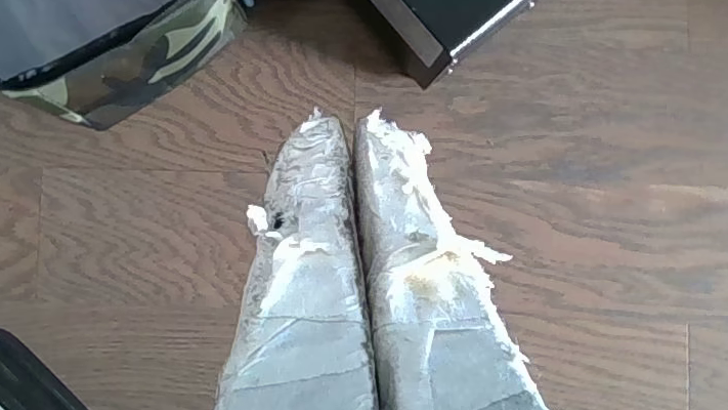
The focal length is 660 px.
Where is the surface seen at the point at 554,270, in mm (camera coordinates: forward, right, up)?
(647, 177, -61)

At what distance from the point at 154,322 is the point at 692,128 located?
1.793 ft

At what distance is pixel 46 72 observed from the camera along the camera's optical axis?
0.455 metres

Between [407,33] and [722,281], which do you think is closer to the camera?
[407,33]

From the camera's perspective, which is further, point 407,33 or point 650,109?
point 650,109

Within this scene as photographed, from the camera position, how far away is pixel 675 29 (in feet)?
2.168

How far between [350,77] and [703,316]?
1.319ft

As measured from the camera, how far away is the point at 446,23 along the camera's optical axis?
1.632 ft

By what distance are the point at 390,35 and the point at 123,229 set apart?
12.49 inches

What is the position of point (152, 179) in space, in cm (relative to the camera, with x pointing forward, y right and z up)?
(61.6, -20.6, 2.4)

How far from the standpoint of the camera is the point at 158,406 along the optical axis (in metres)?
0.613

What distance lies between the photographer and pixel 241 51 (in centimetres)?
62.7

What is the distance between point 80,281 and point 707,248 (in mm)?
597

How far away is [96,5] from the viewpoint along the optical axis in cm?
61.1

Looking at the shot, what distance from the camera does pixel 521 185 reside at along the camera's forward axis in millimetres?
645

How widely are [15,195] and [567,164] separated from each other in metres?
0.532

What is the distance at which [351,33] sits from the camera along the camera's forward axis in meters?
0.636

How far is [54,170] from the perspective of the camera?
1.994 feet

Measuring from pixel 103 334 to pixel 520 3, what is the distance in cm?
47.1

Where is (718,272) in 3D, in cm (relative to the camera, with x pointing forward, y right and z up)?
(65.9, 33.1, -6.3)
